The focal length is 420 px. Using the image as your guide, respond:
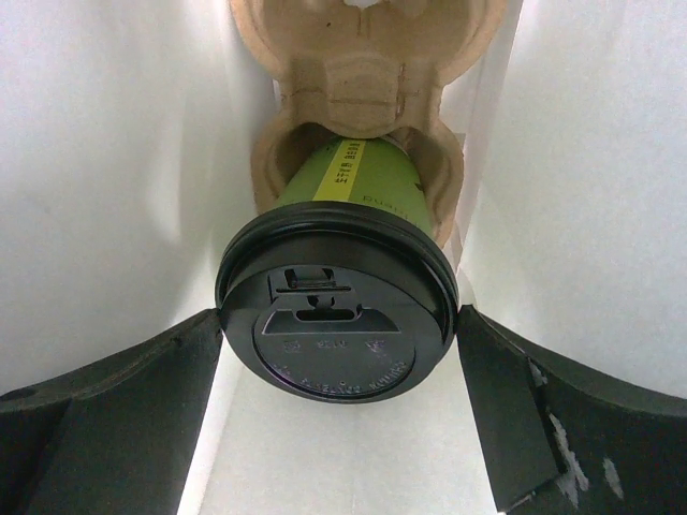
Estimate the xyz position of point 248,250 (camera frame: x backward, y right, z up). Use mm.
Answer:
(-133, -30, 4)

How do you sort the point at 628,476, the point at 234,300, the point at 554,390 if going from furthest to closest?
1. the point at 234,300
2. the point at 554,390
3. the point at 628,476

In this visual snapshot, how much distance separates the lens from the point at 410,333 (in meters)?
0.131

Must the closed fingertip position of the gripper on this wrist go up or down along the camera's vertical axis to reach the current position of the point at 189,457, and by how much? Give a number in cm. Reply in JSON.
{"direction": "down", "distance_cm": 3.6}

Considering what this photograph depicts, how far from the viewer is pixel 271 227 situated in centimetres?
13.0

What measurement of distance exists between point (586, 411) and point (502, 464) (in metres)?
0.045

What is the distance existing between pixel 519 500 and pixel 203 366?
3.61 inches

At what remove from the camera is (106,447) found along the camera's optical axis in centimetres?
7.7

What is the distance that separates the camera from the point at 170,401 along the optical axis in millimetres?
104

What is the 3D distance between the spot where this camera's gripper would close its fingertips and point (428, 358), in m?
0.034

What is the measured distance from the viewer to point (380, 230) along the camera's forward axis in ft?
0.416

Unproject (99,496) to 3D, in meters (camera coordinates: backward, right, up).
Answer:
(-0.076, -0.044, -0.043)

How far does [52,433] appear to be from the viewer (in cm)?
6.2

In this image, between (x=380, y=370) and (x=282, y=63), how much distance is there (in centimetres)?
13.4

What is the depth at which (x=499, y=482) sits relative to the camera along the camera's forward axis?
109mm

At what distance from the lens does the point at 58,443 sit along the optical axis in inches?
2.51

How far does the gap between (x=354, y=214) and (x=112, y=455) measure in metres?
0.085

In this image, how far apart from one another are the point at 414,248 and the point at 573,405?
6.5 centimetres

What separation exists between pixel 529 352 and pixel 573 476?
0.031 m

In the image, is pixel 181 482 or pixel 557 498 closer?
pixel 557 498

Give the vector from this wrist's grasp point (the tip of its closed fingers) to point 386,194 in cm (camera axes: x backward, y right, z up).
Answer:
(-0.6, 1.7, 4.4)

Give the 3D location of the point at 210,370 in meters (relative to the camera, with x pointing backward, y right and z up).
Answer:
(-0.135, -0.043, -0.035)

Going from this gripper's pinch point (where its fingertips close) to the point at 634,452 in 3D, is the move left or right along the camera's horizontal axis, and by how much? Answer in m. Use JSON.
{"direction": "right", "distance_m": 0.042}

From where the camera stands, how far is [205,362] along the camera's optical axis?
0.130 meters

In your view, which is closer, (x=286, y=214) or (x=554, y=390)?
(x=554, y=390)

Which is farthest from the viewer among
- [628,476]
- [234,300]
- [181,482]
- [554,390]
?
[234,300]
